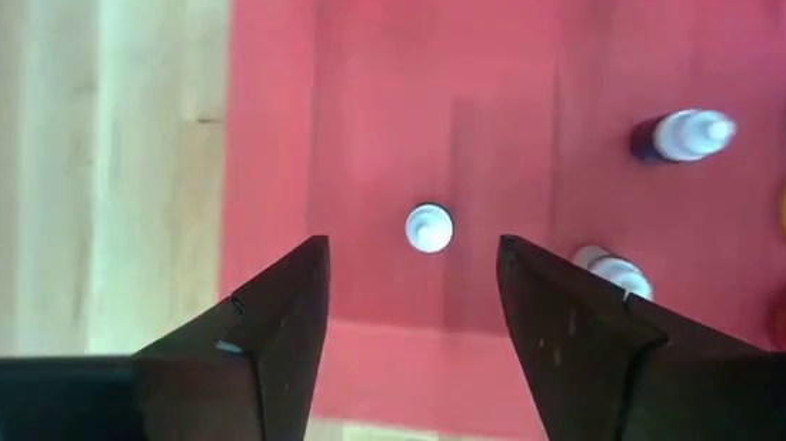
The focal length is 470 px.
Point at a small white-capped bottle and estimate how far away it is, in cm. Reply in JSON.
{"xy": [428, 229], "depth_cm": 19.6}
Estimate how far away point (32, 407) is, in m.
0.036
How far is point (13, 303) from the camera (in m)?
0.241
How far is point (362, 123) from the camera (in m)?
0.213
